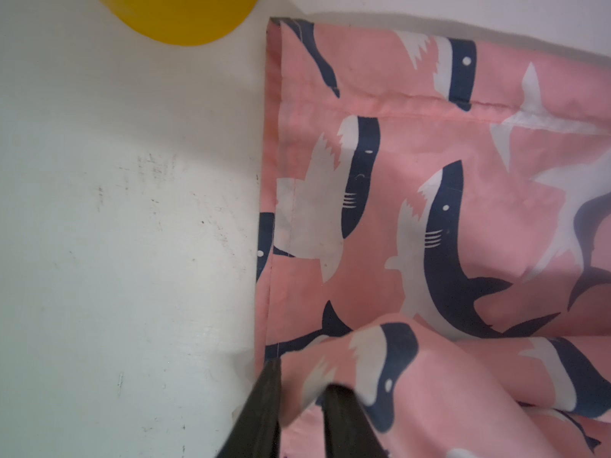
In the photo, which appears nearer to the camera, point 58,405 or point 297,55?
point 297,55

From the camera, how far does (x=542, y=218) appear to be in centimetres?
17.3

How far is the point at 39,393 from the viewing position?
0.550ft

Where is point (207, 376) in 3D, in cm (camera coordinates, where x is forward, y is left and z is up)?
(17.7, 6.7, -9.5)

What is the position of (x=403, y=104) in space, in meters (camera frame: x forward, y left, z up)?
(0.148, -0.057, 0.068)

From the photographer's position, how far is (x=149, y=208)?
152mm

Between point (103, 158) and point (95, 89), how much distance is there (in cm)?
3.4

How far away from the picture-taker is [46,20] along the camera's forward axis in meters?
0.13

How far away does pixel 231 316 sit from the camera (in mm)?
170

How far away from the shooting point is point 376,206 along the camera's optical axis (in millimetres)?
160

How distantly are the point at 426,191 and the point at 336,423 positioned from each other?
134 mm

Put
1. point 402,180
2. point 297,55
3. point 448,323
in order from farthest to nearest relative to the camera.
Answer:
point 448,323 > point 402,180 > point 297,55

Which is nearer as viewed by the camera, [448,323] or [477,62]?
[477,62]

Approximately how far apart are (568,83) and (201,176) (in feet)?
0.75

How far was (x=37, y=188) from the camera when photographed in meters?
0.14

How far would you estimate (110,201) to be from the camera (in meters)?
0.15

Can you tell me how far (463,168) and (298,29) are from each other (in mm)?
122

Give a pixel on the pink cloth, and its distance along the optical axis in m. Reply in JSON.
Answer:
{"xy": [437, 238], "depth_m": 0.169}

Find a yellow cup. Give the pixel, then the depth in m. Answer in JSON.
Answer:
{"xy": [179, 20], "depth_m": 0.119}
